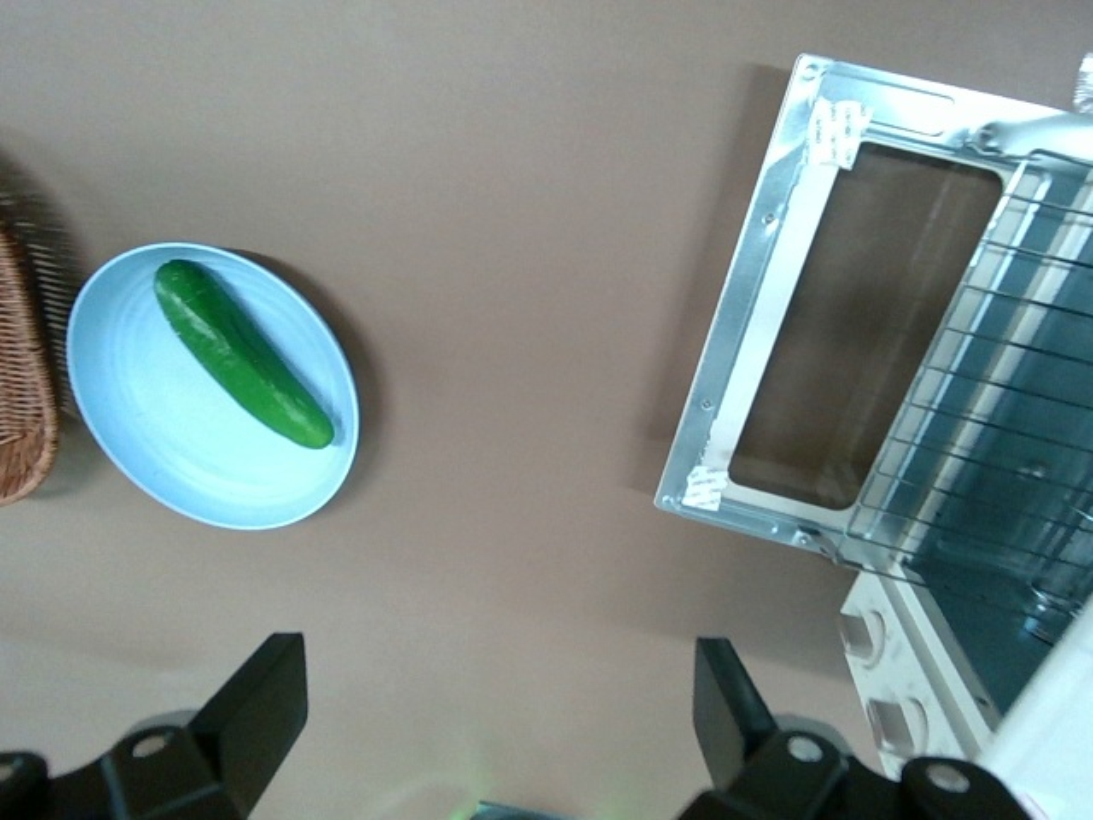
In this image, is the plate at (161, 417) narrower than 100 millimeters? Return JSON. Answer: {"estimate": false}
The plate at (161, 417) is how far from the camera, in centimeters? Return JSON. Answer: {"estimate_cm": 51.7}
